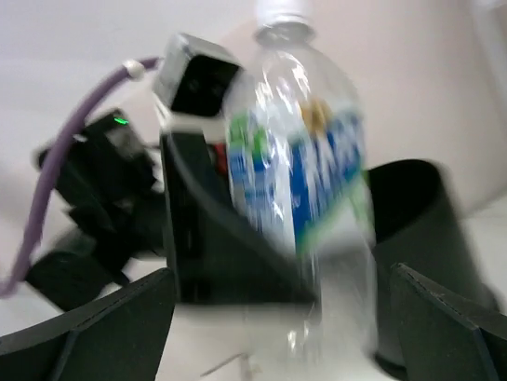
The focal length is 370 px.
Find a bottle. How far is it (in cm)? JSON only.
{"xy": [294, 118], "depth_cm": 17.8}
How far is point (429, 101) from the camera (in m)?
0.72
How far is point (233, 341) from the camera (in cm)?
78.5
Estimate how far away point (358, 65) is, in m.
0.68
